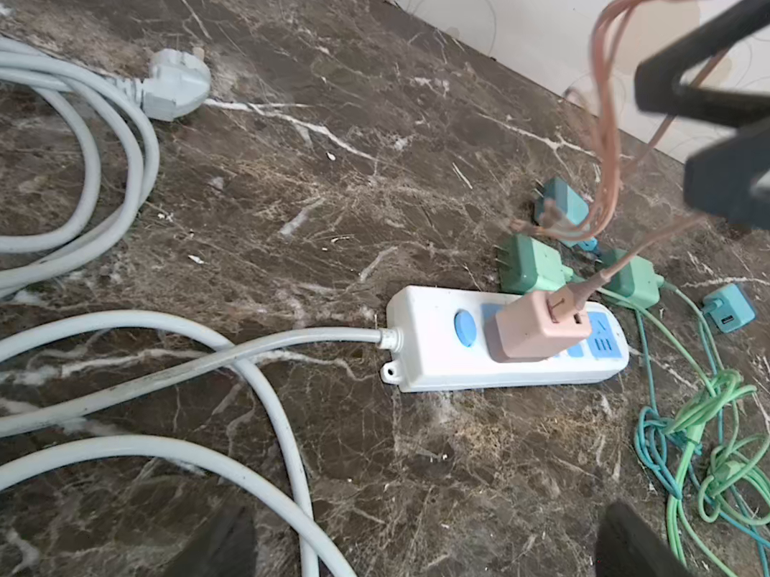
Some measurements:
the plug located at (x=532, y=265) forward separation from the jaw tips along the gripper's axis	24.9 centimeters
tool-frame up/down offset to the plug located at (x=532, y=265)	7.4 centimeters down
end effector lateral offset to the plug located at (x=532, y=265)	8.3 centimeters right
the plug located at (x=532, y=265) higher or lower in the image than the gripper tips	higher
